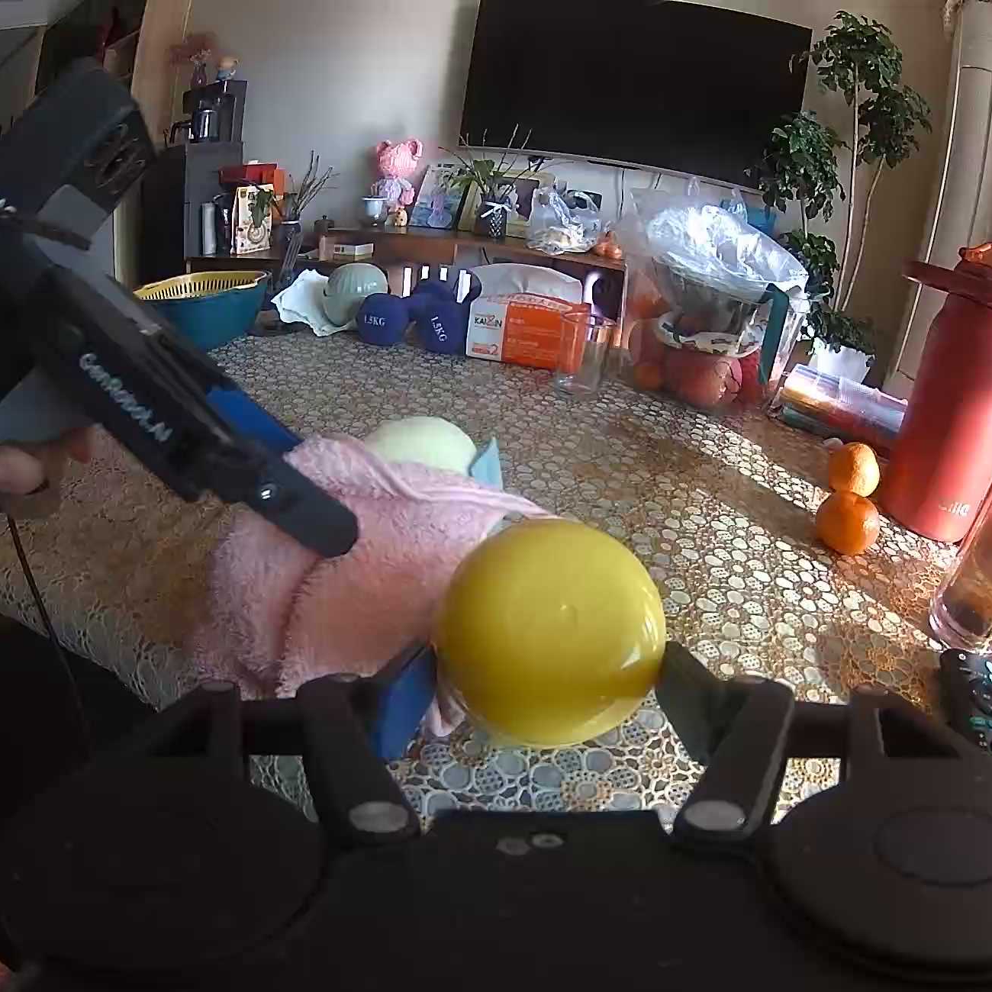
Input: Grasp planning: width of the yellow-bottomed container located at 553,630 in centimeters?
Output: approx. 5.3 centimeters
Input: Let me know the depth of the yellow-bottomed container located at 553,630. Report lengths in centimeters.
Output: approx. 12.3 centimeters
